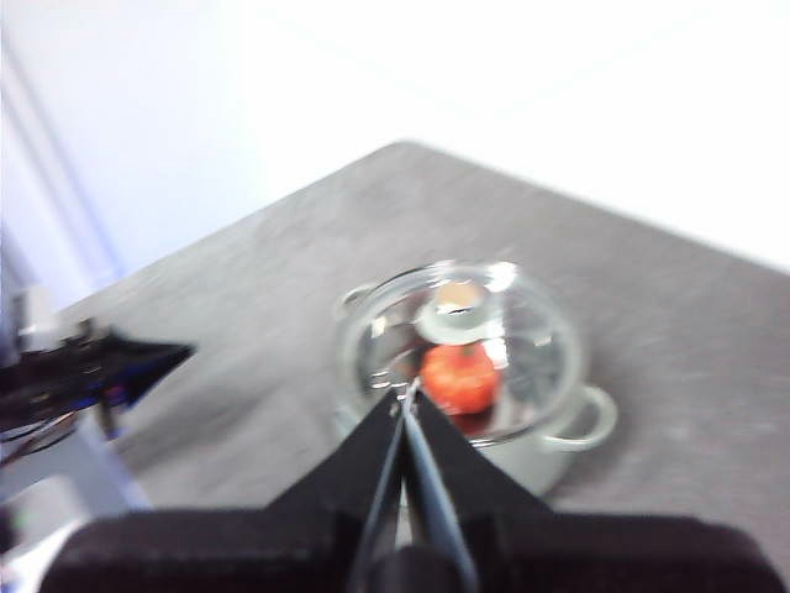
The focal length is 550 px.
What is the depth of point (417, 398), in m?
0.127
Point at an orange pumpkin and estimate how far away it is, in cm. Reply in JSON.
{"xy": [459, 376], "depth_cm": 53.6}
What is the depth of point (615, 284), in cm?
76.7
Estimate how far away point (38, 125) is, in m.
1.275
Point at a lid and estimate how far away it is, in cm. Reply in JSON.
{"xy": [446, 303], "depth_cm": 48.8}
